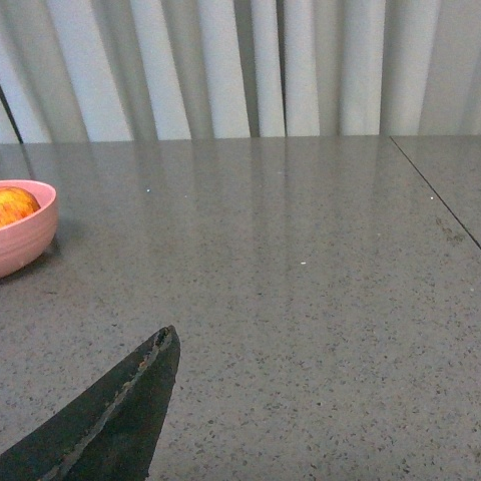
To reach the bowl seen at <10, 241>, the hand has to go left.
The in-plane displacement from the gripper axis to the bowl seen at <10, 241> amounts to 9.3 in to the left and 3.4 in down.
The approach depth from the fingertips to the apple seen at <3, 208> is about 9.3 in.
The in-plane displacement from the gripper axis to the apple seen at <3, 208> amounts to 10.4 in to the left and 3.0 in down.
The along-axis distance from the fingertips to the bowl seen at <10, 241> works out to 7.8 in.
